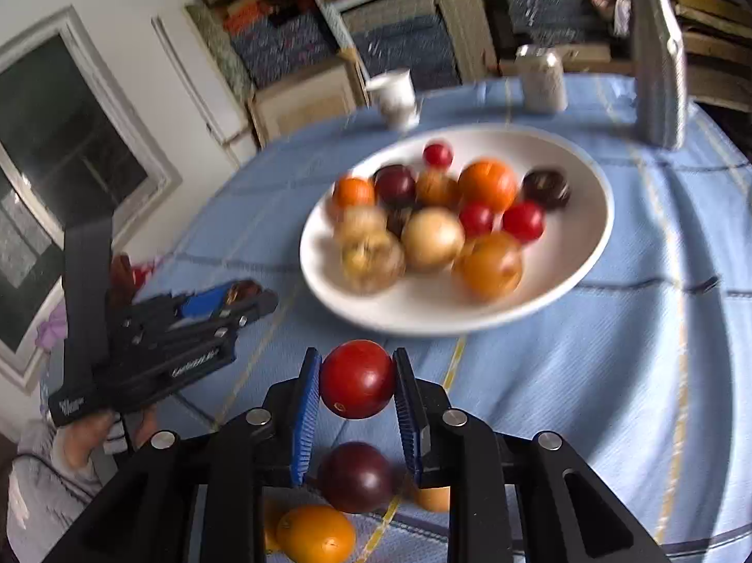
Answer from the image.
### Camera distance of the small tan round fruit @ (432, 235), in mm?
210 mm

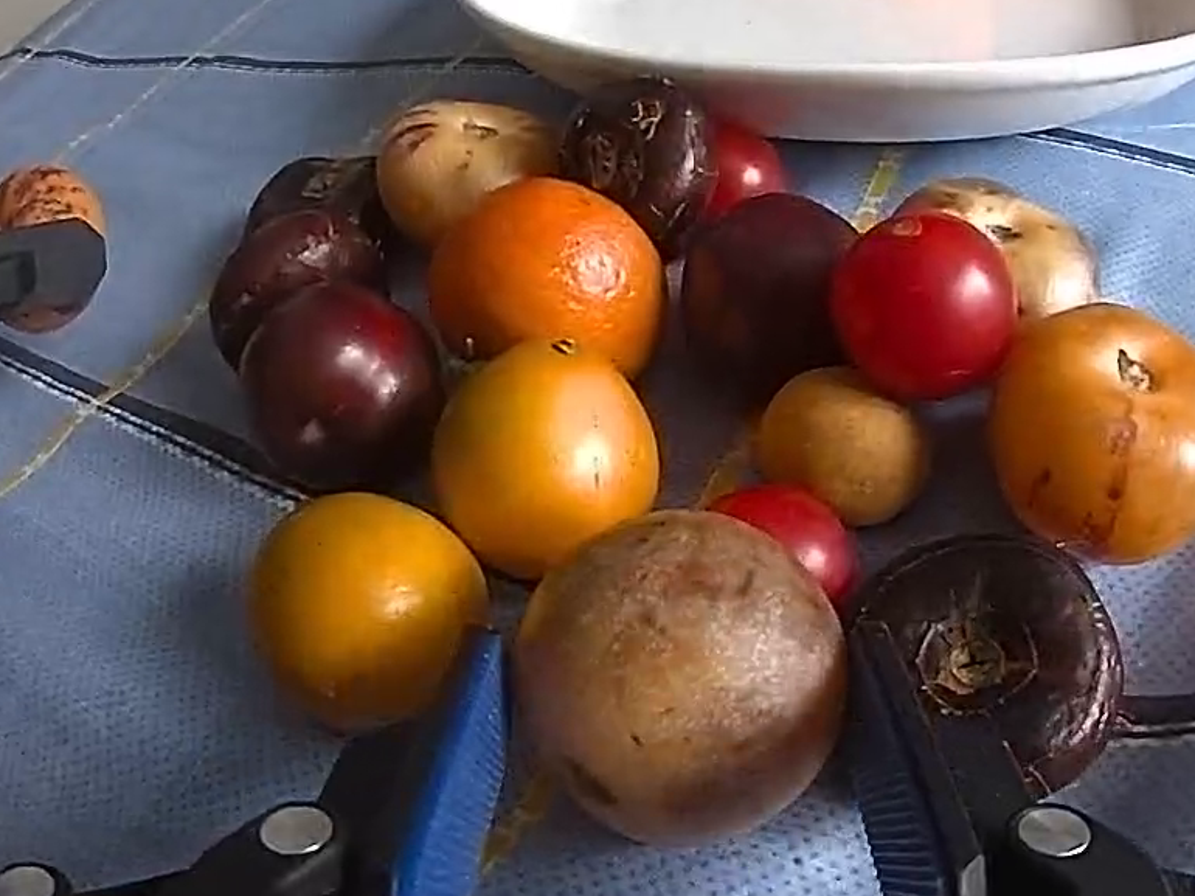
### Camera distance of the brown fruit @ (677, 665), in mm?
106 mm

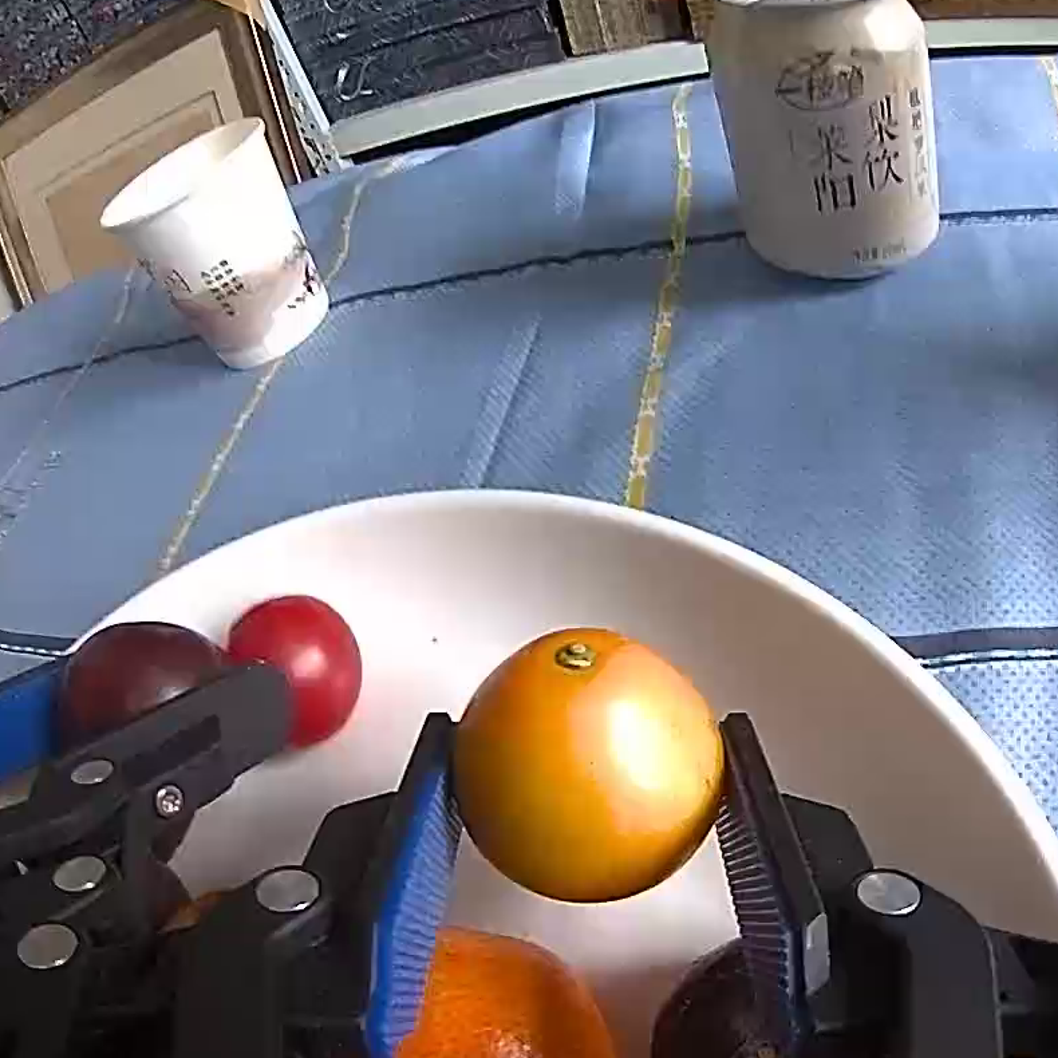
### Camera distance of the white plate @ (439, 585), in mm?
173 mm

